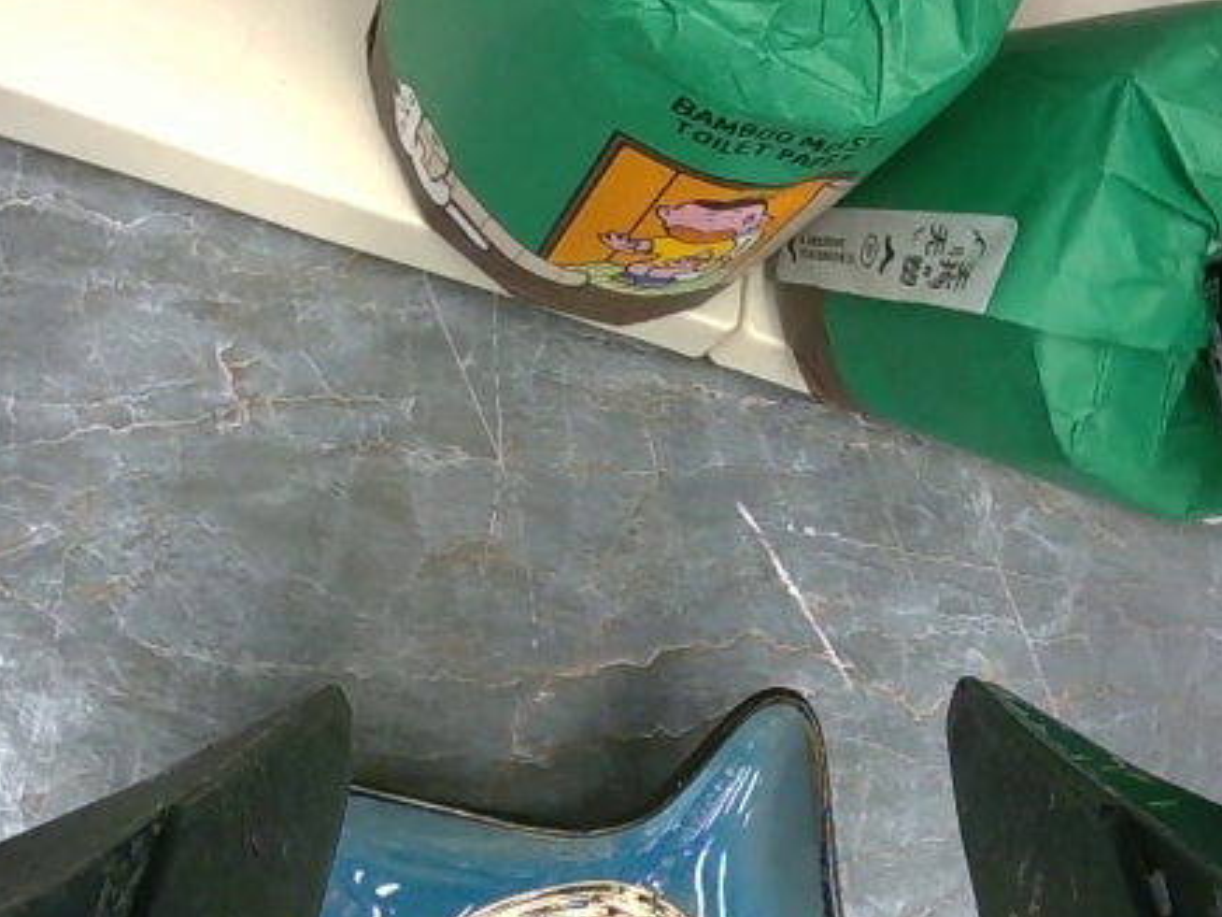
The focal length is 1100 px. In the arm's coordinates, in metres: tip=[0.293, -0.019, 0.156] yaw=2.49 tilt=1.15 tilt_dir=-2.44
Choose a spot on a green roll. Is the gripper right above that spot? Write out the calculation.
Green roll: at (629, 85)
Spot straight below the gripper: (398, 762)
Offset right in the image: about 0.006 m
Offset up in the image: about 0.112 m
Image right, in the arm's axes = (cos(yaw), sin(yaw)) = (cos(2.49), sin(2.49)) = (-0.795, 0.606)
Image up, in the arm's axes = (-sin(yaw), cos(yaw)) = (-0.606, -0.795)
Move = offset right * image right + offset up * image up = 0.006 * (-0.795, 0.606) + 0.112 * (-0.606, -0.795) = (-0.073, -0.085) m
Goal = tip + move = (0.293, -0.019) + (-0.073, -0.085) = (0.220, -0.104) m
Distance to move = sqrt((-0.073)^2 + (-0.085)^2) = 0.112 m
Lined up (within 0.02 m)? 0.112 >= 0.02, so no
